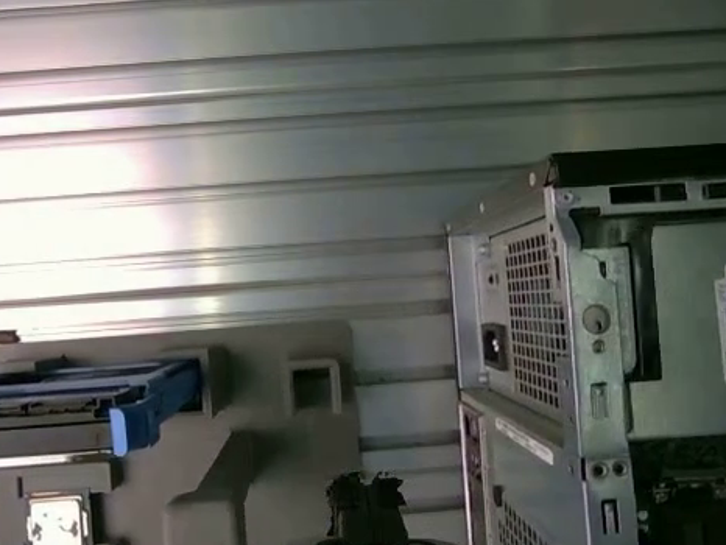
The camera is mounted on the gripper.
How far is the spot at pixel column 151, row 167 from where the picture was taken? 37.1 cm
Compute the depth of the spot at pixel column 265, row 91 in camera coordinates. 37.9 cm
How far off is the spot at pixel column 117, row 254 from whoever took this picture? 36.7 cm
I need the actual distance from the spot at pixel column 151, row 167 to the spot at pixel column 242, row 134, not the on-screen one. 5.9 cm
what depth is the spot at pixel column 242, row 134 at 37.6 cm
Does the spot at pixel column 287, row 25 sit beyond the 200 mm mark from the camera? Yes
